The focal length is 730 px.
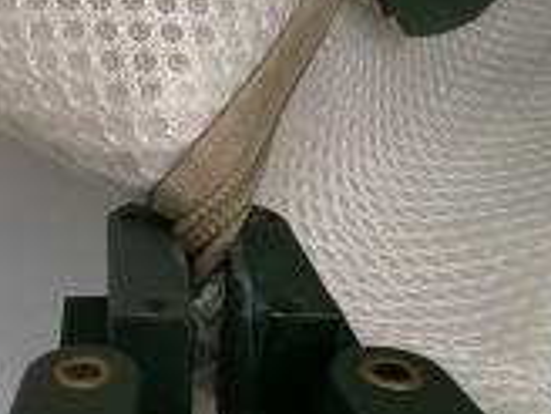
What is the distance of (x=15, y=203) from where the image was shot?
0.476 ft

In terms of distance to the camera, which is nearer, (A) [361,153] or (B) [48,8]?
(B) [48,8]

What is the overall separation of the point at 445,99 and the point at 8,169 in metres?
0.105

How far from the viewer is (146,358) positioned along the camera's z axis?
78 mm

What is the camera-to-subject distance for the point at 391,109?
182mm

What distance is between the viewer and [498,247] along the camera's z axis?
17.0 cm

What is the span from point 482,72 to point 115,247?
13.3cm

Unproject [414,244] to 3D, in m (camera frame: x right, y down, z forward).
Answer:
(0.028, 0.008, 0.161)

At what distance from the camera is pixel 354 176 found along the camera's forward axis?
16.8cm

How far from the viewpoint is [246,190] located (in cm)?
10.2

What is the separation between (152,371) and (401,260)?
0.087 m

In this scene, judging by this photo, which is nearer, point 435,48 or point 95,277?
point 95,277

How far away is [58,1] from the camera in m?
0.111

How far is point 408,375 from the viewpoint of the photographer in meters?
0.077

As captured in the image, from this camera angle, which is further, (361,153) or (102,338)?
(361,153)

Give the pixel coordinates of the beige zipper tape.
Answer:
(246,156)

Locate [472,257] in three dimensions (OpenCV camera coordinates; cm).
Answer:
(4.0, 1.1, 16.5)

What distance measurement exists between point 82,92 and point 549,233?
0.115m
